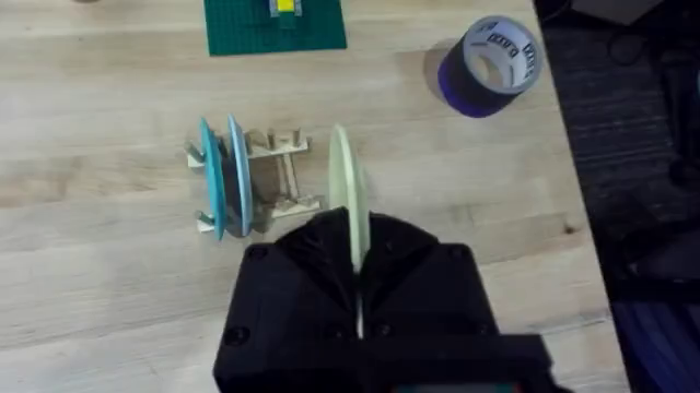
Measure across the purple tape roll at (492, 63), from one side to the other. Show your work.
Actual size ≈ 8.8 cm
Edges: (459, 40), (518, 95)
Size in pixels = √((518 - 459)² + (95 - 40)²) = 81 px
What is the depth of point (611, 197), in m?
1.546
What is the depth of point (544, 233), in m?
0.490
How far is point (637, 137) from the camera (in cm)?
162.1
